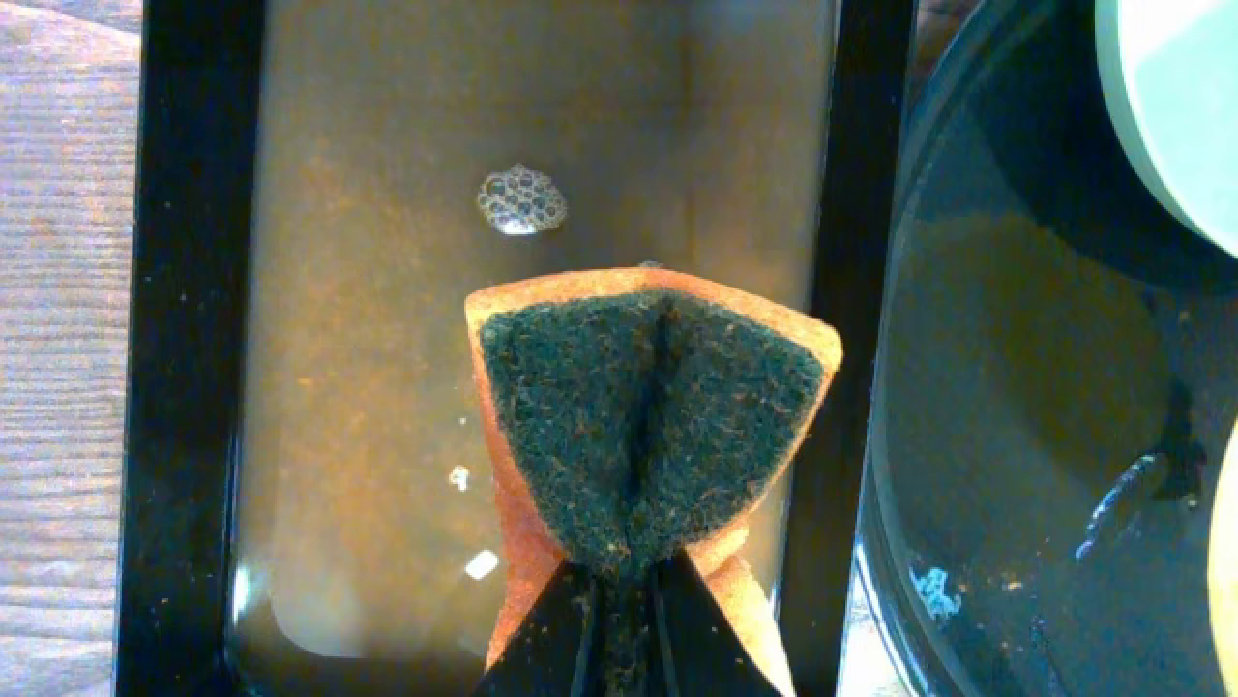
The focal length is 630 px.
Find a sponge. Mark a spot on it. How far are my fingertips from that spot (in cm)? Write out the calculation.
Where the fingertips would meet: at (617, 573), depth ~ 9.5 cm
Sponge: at (654, 376), depth ~ 8.9 cm
Forward = object depth - fingertip depth = 8.9 - 9.5 = -0.6 cm
Right of the fingertips ~ 0.5 cm
Down from the fingertips ~ -3.0 cm
Distance = sqrt(forward**2 + right**2 + down**2) = sqrt((-0.6)**2 + 0.5**2 + (-3.0)**2) = 3.1 cm
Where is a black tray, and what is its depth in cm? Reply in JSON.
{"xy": [204, 35], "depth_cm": 16.3}
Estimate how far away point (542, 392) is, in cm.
8.4
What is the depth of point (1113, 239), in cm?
19.8
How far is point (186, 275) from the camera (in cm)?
16.5
